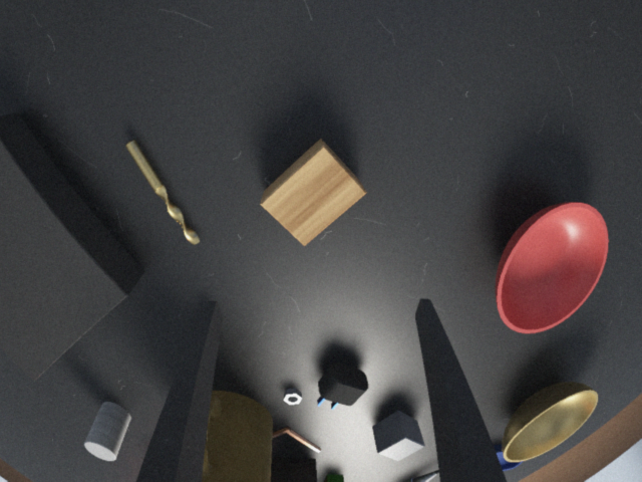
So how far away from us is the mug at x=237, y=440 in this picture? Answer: 221 mm
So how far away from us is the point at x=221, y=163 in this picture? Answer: 182 mm
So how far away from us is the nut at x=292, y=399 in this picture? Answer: 262 mm
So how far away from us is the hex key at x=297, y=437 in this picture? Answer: 286 mm
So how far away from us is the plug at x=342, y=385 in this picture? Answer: 231 mm
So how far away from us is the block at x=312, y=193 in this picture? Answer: 169 mm
